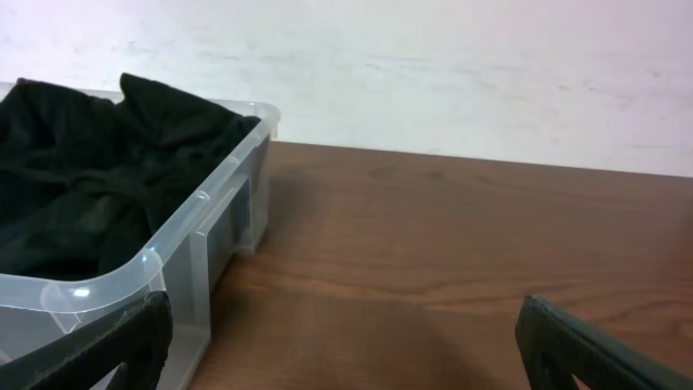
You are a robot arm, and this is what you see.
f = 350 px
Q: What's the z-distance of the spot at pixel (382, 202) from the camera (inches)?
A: 18.7 in.
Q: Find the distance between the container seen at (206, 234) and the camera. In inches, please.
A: 8.5 in.
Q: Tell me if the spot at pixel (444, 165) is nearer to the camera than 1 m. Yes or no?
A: Yes.
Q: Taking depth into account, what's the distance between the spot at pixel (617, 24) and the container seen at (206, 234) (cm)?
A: 60.3 cm.
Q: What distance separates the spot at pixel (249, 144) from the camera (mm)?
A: 285 mm.
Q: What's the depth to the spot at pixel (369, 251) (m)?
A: 0.383 m.
